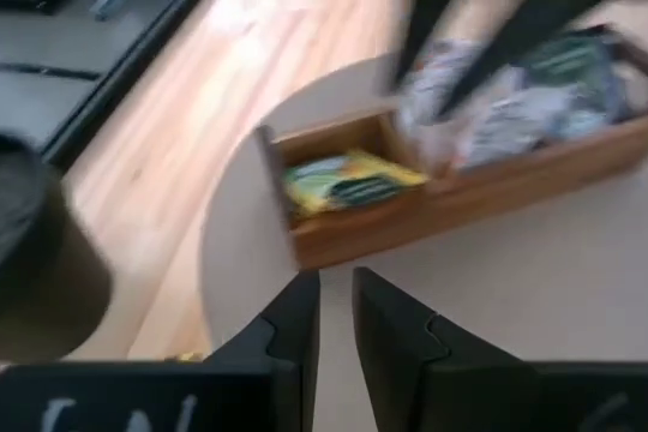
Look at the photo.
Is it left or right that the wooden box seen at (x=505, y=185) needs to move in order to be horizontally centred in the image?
left
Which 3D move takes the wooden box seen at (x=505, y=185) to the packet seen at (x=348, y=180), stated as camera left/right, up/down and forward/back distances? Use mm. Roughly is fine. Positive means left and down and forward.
+94, -2, -11
